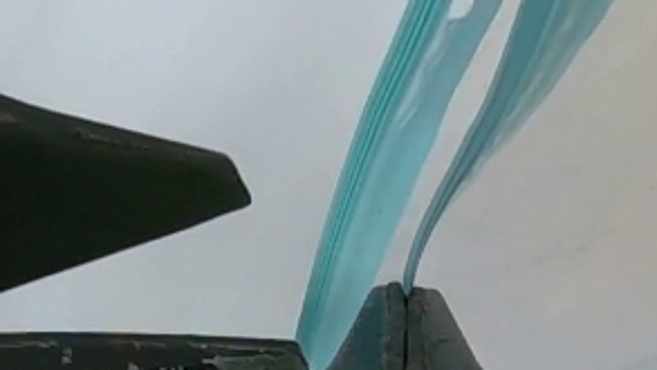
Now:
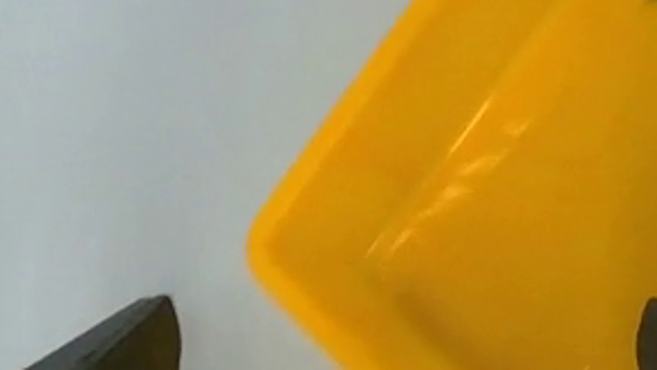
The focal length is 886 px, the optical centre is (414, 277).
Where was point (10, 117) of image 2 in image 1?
out of view
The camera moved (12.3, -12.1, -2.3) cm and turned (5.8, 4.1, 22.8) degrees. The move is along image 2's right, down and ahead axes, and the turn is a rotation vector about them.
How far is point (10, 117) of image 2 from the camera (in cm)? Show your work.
In image 1: out of view, so can't triangulate
Depth by eye ≈ 57.1 cm
